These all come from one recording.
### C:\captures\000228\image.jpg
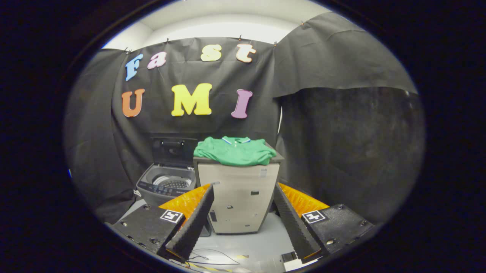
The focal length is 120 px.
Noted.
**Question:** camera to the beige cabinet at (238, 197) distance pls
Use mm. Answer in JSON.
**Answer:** {"result_mm": 547}

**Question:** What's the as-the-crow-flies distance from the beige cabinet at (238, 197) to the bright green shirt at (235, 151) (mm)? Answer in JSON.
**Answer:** {"result_mm": 283}

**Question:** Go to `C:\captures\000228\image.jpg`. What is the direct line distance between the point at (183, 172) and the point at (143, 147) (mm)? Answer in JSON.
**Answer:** {"result_mm": 686}

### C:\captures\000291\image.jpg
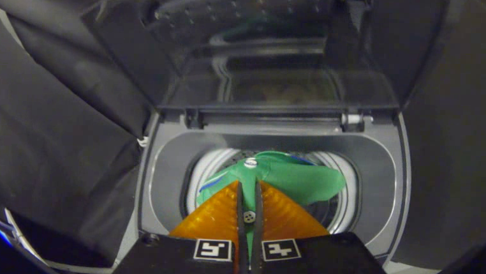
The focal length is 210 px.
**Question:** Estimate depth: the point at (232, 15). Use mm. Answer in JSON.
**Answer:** {"result_mm": 135}

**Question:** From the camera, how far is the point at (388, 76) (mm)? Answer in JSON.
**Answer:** {"result_mm": 159}

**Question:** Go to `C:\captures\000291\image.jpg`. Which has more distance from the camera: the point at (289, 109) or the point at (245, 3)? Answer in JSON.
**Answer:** {"result": "point at (289, 109)"}

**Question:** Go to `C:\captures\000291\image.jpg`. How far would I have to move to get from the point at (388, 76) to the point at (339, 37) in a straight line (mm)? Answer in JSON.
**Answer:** {"result_mm": 74}

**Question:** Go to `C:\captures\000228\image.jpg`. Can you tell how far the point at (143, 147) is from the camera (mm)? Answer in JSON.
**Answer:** {"result_mm": 915}

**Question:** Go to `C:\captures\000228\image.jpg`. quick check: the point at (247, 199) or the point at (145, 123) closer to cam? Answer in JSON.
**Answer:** {"result": "point at (247, 199)"}

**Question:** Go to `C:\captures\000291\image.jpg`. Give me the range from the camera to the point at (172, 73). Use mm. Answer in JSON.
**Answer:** {"result_mm": 219}

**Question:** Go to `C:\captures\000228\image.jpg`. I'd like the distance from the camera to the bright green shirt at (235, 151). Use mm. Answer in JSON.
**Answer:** {"result_mm": 506}

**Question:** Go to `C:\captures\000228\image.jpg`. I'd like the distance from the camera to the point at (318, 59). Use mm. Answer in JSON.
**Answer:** {"result_mm": 444}

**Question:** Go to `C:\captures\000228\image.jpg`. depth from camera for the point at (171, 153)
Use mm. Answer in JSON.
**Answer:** {"result_mm": 705}

